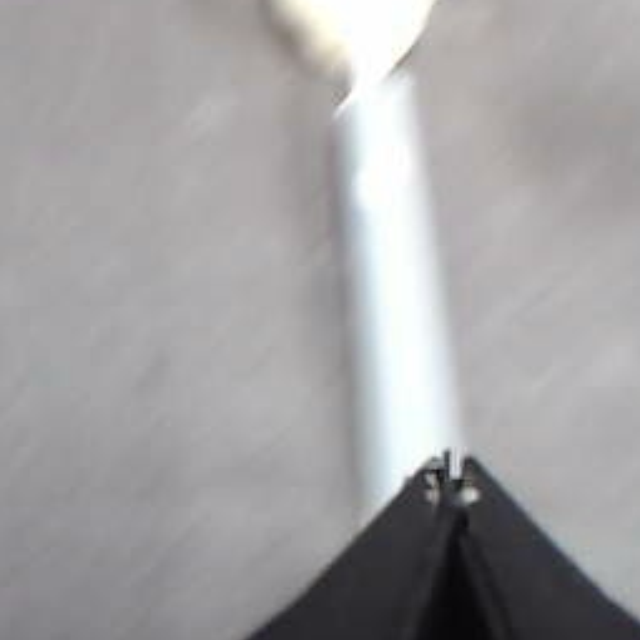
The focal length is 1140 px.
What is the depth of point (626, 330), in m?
0.340
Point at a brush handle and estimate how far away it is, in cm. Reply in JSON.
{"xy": [407, 397], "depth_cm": 30.0}
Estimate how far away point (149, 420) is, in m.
0.275
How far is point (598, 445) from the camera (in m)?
0.305
